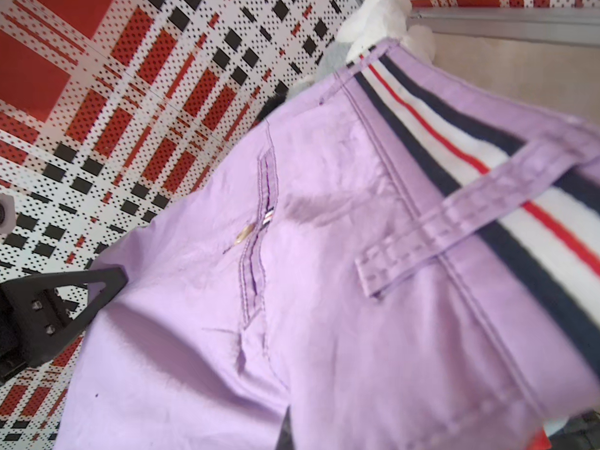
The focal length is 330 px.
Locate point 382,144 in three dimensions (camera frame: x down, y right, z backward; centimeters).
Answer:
(-3.0, 3.4, -13.5)

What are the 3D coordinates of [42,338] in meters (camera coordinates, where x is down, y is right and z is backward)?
(0.086, -0.207, -0.264)

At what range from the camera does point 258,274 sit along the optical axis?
0.539ft

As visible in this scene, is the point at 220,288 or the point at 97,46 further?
the point at 97,46

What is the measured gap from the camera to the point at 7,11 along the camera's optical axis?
396 millimetres

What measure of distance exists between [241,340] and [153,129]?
17.58 inches

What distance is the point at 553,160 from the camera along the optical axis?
73mm

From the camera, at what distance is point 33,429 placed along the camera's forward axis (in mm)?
633

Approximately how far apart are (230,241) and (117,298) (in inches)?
5.52

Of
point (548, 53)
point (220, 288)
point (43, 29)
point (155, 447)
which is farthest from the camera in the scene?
point (43, 29)

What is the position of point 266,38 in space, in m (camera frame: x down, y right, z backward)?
(-0.274, -0.051, -0.534)

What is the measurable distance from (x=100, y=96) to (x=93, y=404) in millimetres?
406

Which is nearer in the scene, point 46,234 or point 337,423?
point 337,423

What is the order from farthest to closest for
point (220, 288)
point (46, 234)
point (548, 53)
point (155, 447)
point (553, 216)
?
point (46, 234) > point (548, 53) > point (220, 288) > point (155, 447) > point (553, 216)

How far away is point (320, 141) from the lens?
0.584ft

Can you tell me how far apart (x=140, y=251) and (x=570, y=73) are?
456 mm

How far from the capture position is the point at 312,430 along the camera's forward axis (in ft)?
0.268

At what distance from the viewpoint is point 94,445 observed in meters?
0.178

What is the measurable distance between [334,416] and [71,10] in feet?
1.727

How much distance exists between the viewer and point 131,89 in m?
0.479

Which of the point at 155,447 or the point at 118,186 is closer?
the point at 155,447

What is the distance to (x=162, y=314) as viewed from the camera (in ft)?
0.725

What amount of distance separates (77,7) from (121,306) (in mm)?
367
